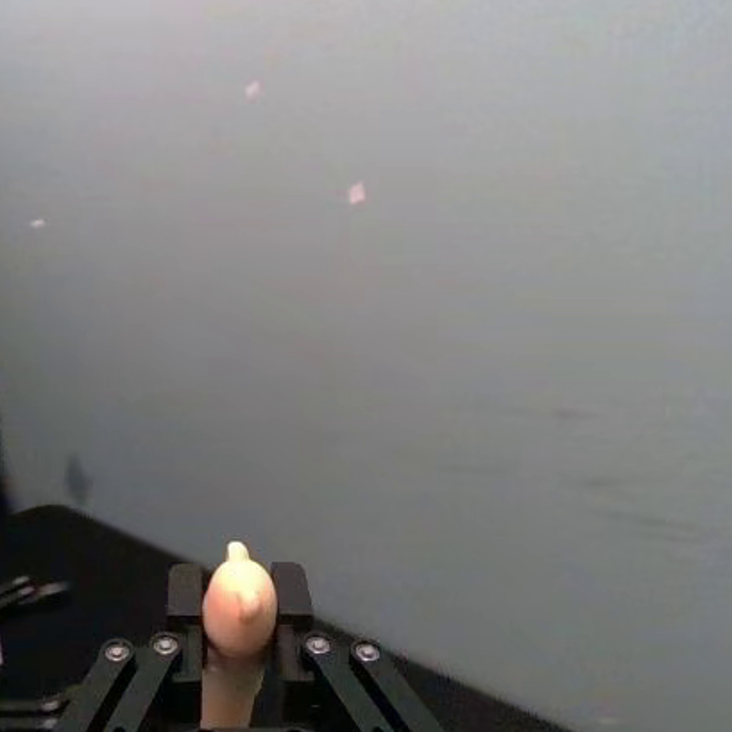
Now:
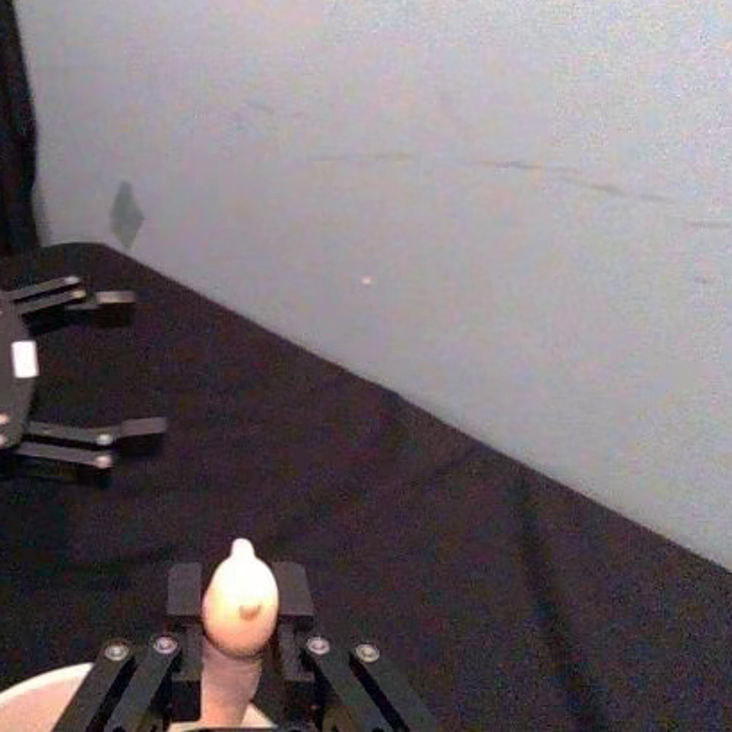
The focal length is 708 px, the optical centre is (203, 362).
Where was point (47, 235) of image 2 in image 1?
[14, 498]
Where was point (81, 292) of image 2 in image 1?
[29, 588]
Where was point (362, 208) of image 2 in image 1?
[247, 468]
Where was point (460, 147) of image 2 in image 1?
[300, 424]
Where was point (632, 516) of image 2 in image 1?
[487, 690]
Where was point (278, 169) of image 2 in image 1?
[184, 441]
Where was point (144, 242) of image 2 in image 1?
[95, 499]
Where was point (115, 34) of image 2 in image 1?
[50, 345]
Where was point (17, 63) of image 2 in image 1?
out of view
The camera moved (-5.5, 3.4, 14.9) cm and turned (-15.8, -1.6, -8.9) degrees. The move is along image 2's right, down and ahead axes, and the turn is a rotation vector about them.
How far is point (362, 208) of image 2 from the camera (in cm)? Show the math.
Same point in image 1: (247, 468)
Lens distortion: small
With the camera's turn undone = (247, 468) rotated by (15.8, 1.6, 8.9) degrees = (265, 279)
Parallax in x = 265 − 362 = -97 px
Pixels from centre = 265 − 203 = 62 px
Depth = (focal length × move right − pixels from centre × move ahead) ÷ parallax = (708 × (-5.5) − 62 × 14.9) ÷ (-97) = (-3894 − 923.8) ÷ (-97) = -4817.8 ÷ (-97) = 49.7 cm
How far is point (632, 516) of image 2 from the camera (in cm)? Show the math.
Same point in image 1: (487, 690)
Lens distortion: small
With the camera's turn undone = (487, 690) rotated by (15.8, 1.6, 8.9) degrees = (448, 515)
Parallax in x = 448 − 632 = -184 px
Pixels from centre = 448 − 203 = 245 px
Depth = (focal length × move right − pixels from centre × move ahead) ÷ parallax = (708 × (-5.5) − 245 × 14.9) ÷ (-184) = (-3894 − 3650.5) ÷ (-184) = -7544.5 ÷ (-184) = 41.0 cm
